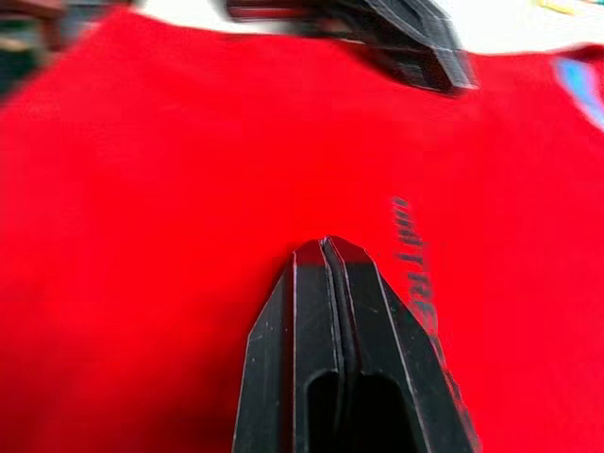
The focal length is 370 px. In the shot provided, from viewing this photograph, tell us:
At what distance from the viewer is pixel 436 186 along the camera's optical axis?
0.119 m

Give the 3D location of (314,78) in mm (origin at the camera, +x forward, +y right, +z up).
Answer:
(141, 4, 55)

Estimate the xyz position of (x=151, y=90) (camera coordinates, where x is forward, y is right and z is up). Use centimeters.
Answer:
(12.8, -5.3, 4.6)

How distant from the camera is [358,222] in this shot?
106mm

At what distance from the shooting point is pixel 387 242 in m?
0.103

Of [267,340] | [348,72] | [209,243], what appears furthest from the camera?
[348,72]

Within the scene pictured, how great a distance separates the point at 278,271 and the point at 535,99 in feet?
0.473

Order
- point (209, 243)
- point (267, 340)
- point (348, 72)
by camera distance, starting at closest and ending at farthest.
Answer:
1. point (267, 340)
2. point (209, 243)
3. point (348, 72)

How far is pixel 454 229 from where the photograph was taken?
10.9 cm

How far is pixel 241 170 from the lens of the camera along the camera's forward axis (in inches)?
4.42

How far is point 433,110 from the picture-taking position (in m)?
0.143

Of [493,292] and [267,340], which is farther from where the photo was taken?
[493,292]

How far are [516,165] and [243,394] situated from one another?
0.126 meters

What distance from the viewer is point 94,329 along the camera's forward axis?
0.261ft

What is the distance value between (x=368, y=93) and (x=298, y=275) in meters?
0.095

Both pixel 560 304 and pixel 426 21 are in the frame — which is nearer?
pixel 560 304

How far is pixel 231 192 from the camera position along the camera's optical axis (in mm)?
107

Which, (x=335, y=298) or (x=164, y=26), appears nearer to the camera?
(x=335, y=298)

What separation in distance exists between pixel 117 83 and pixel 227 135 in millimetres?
46

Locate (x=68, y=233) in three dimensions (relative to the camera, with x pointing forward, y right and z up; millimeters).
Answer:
(91, -58, -3)

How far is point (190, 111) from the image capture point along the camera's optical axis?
0.124 m

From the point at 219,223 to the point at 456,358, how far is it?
0.068 meters

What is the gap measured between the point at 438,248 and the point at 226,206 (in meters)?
0.061
